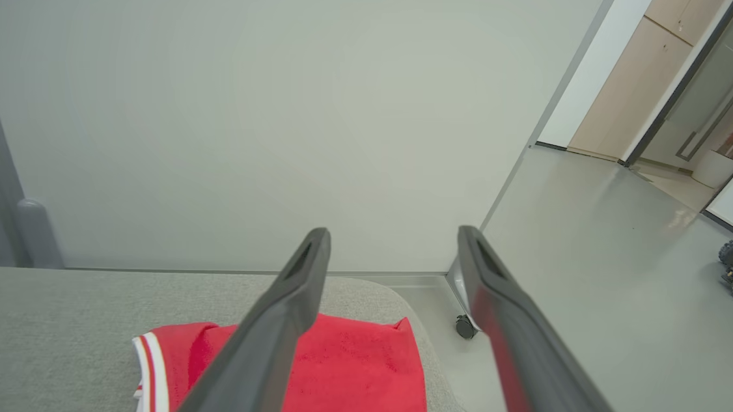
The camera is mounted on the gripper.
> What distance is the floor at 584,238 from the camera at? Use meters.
1.691 m.
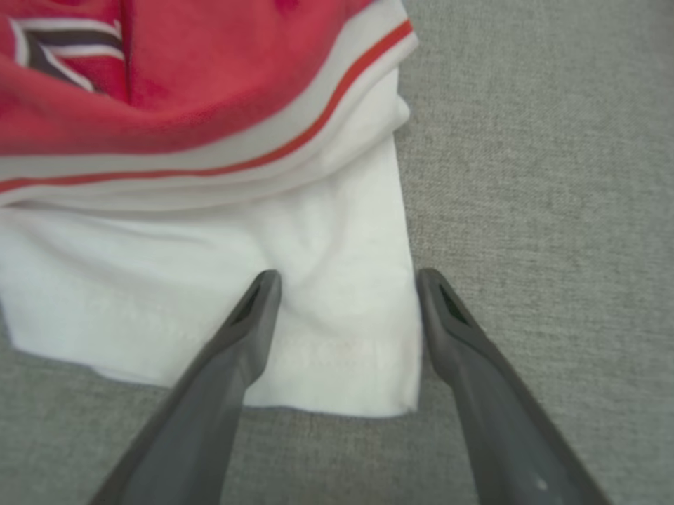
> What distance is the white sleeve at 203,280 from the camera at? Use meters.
0.098 m.
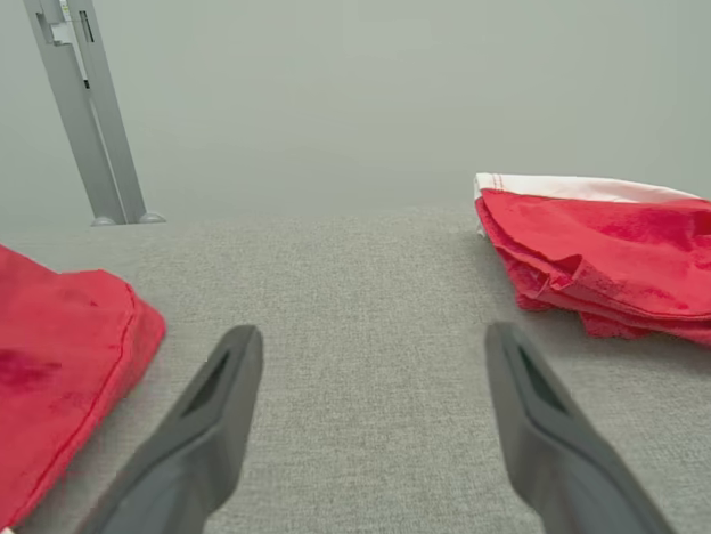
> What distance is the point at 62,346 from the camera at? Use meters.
0.244 m.
